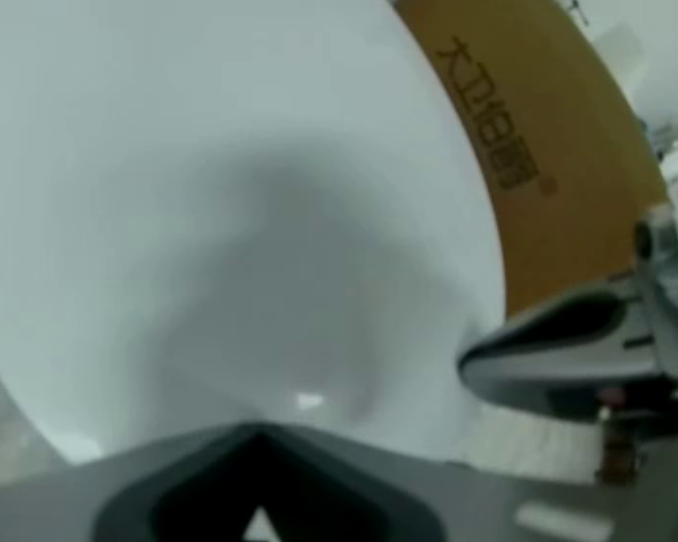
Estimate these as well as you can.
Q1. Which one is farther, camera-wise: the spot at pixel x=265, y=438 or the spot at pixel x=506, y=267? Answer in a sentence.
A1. Out of the spot at pixel x=265, y=438 and the spot at pixel x=506, y=267, the one further from the camera is the spot at pixel x=506, y=267.

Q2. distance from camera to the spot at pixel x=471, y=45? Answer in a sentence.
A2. The z-distance from the camera to the spot at pixel x=471, y=45 is 0.52 m.

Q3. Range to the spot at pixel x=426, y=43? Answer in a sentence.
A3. In this image, the depth of the spot at pixel x=426, y=43 is roughly 0.60 m.

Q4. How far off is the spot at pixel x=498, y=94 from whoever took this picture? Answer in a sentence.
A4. In this image, the depth of the spot at pixel x=498, y=94 is roughly 0.51 m.

